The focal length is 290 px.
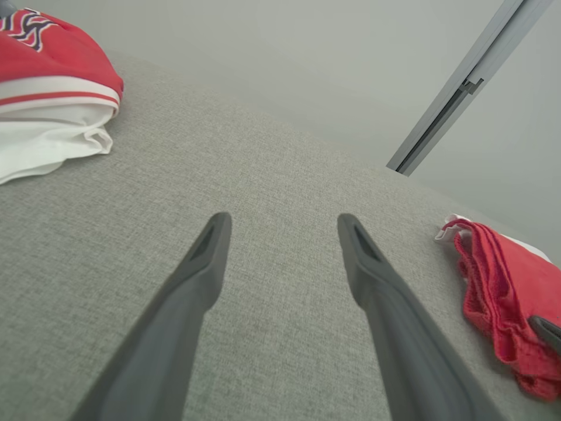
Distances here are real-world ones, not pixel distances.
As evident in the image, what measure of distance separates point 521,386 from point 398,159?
57.7 cm

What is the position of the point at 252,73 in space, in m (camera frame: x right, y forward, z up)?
(-0.062, 0.638, 0.308)

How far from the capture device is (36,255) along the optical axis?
15.3 cm

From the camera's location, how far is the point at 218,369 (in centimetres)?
14.3

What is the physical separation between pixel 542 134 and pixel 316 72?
0.522m

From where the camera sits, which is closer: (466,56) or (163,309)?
(163,309)

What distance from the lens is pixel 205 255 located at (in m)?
0.083

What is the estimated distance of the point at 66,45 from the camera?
0.737ft

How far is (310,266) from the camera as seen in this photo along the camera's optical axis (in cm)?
20.2

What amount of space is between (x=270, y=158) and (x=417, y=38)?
0.471 m

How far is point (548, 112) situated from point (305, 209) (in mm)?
670

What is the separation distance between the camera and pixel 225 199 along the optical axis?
222 mm

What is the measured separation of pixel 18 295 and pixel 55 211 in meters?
0.053

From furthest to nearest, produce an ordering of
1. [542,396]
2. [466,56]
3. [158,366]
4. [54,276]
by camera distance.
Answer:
1. [466,56]
2. [542,396]
3. [54,276]
4. [158,366]

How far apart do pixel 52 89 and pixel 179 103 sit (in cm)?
13.8

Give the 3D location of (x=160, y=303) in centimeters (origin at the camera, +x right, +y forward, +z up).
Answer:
(-2.8, 6.9, -2.2)

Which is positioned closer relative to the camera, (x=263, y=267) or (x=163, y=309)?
(x=163, y=309)

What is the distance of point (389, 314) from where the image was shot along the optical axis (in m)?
0.067

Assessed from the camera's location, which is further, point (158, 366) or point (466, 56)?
point (466, 56)

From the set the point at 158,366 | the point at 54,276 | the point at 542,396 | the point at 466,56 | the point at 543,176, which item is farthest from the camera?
the point at 543,176

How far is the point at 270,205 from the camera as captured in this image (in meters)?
0.233

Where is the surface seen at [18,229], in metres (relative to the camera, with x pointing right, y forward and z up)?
(-0.144, 0.159, -0.010)

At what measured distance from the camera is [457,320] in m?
0.211
